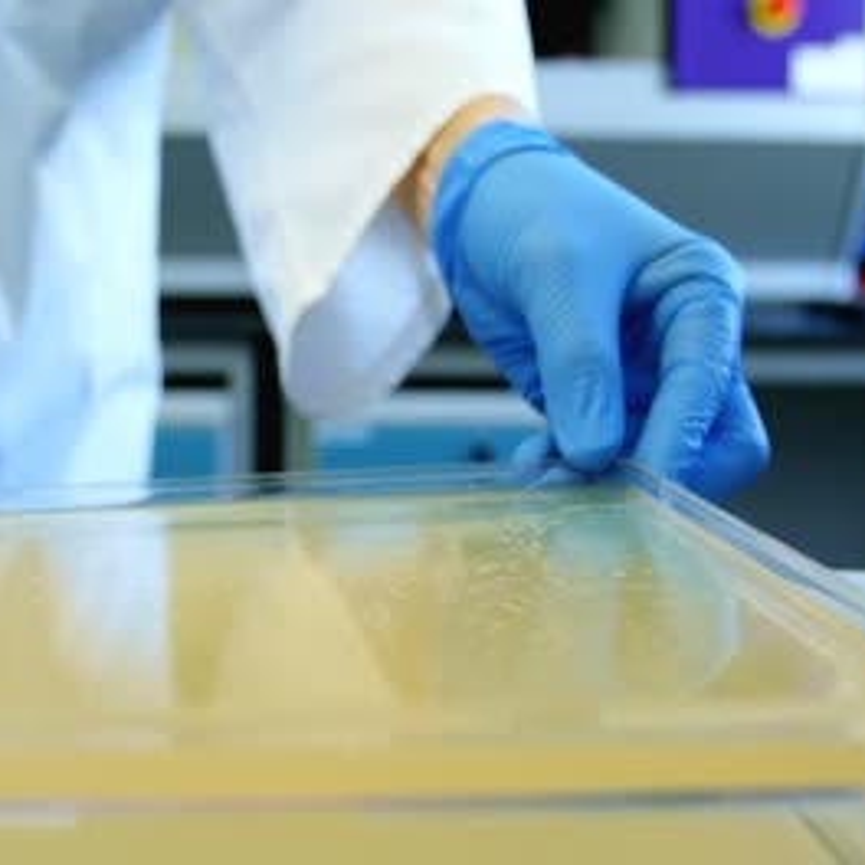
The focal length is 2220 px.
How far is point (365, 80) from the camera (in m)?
0.675
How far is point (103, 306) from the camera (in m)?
0.770
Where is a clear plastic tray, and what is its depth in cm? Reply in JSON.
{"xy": [263, 653], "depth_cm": 42.3}
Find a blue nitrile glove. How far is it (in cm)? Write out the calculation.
Position in the image: (597, 309)
Endpoints: (457, 149), (745, 483)
Apparent size = √((745 - 457)² + (483 - 149)²) = 441 px
True size ≈ 11.8 cm
Depth = focal length · true size / apparent size = 2220 · 11.8 / 441 = 59.4 cm
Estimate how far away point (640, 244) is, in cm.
60.5
